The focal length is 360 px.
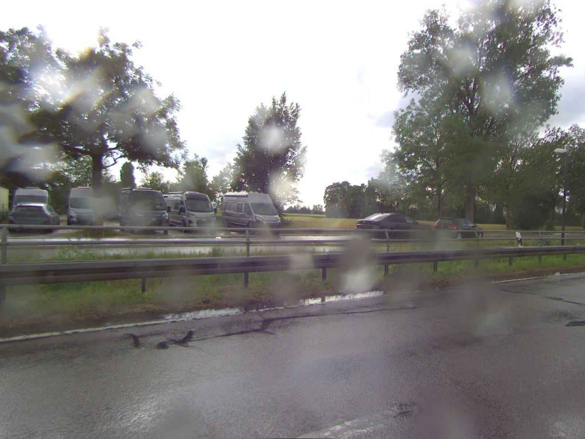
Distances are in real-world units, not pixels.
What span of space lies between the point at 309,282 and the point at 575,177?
53343mm

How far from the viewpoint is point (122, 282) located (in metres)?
7.85

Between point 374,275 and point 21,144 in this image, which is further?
point 21,144

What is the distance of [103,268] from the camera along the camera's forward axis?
5.99 meters

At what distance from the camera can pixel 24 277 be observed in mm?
5444

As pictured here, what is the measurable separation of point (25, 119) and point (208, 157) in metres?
38.0

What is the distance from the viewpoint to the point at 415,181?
105ft

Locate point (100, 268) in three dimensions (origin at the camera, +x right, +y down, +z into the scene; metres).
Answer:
(-3.13, 0.77, 5.97)

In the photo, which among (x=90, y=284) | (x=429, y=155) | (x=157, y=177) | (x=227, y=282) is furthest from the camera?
(x=157, y=177)

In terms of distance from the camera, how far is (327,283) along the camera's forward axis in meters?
7.89

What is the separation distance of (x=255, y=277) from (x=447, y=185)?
32.2 meters

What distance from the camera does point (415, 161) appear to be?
1291 inches

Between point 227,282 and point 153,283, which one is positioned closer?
point 153,283

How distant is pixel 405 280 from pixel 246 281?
12.5 ft

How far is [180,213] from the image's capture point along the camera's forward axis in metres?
23.3

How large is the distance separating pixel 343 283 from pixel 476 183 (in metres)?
36.3

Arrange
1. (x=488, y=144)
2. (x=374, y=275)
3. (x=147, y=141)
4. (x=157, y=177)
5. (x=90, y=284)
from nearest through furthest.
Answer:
(x=90, y=284) < (x=374, y=275) < (x=147, y=141) < (x=488, y=144) < (x=157, y=177)

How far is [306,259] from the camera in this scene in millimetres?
7909

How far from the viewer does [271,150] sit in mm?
35149

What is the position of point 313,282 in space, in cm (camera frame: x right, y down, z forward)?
(49, 136, 807)

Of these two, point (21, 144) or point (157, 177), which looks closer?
point (21, 144)

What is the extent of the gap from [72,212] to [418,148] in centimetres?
2883

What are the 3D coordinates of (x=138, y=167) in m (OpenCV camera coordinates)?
(-7.95, -2.60, 18.90)
